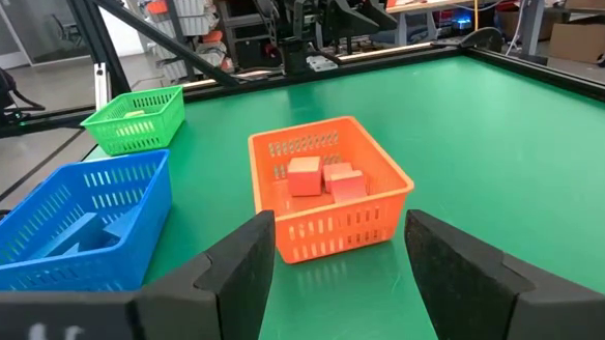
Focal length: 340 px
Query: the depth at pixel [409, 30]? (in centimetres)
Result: 261.6
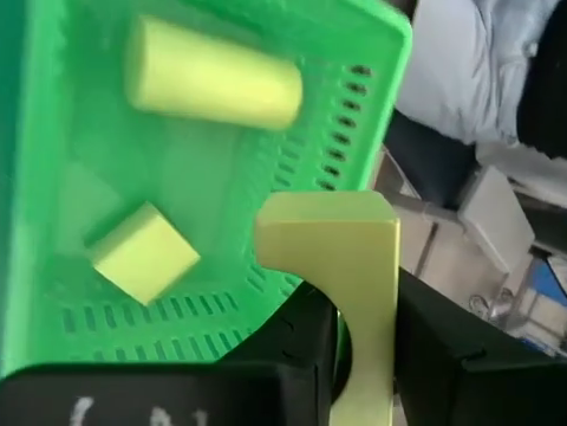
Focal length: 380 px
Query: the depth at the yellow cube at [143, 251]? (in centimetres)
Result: 15.9
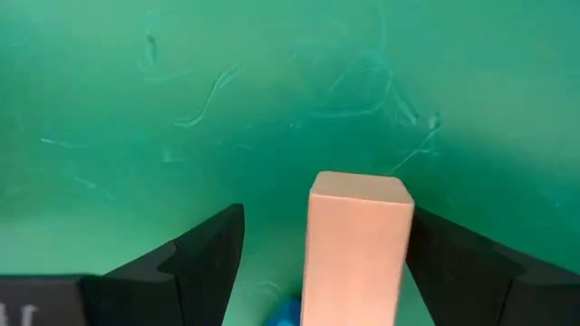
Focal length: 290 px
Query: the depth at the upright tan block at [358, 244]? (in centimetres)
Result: 8.4
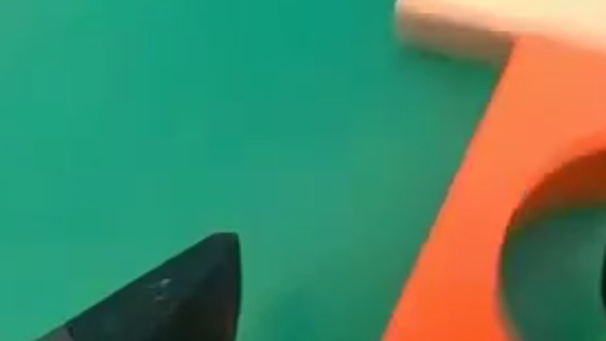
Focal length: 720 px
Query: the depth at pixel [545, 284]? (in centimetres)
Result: 11.8
